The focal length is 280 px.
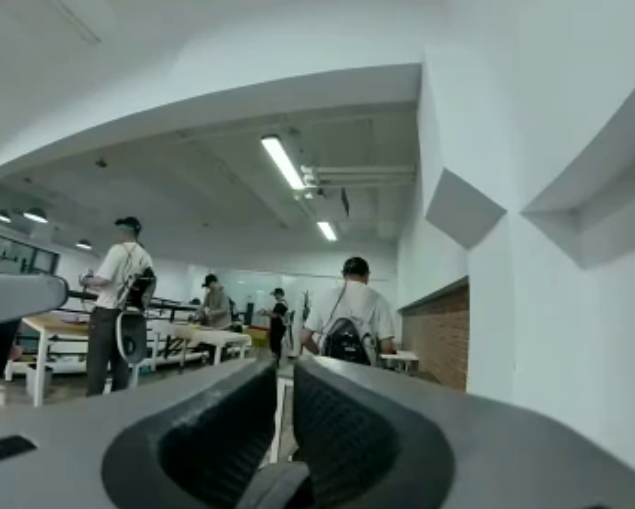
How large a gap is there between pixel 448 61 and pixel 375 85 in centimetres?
37.4

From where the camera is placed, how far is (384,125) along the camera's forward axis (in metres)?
2.863

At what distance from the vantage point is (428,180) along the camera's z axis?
101.3 centimetres

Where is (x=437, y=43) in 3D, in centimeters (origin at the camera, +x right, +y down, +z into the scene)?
(55.7, -89.3, 96.8)

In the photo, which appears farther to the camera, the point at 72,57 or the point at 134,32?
the point at 72,57

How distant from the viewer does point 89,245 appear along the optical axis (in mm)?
5049

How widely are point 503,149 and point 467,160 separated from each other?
0.390 feet

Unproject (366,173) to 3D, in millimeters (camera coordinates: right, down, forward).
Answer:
(608, -972, 3282)

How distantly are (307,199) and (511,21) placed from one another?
13.190ft

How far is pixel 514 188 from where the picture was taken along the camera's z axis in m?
0.662

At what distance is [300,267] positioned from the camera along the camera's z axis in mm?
6075

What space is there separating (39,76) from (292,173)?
151.51 inches

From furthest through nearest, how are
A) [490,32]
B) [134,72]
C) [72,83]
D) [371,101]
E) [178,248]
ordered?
[178,248] > [72,83] > [134,72] > [371,101] > [490,32]

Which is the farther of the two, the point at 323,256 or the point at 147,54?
the point at 323,256

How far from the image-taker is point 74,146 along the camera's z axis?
162.6 centimetres

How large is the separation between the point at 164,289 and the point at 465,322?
18.099 ft

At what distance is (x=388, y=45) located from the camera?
102.2cm

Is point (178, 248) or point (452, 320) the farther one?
point (178, 248)

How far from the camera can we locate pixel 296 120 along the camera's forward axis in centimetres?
274.4

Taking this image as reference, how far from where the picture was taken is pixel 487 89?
74.8cm

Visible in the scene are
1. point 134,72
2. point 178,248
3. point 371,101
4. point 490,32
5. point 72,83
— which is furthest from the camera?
point 178,248

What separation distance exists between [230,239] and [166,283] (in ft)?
5.575

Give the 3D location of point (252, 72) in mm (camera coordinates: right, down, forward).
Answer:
(-307, -896, 1159)
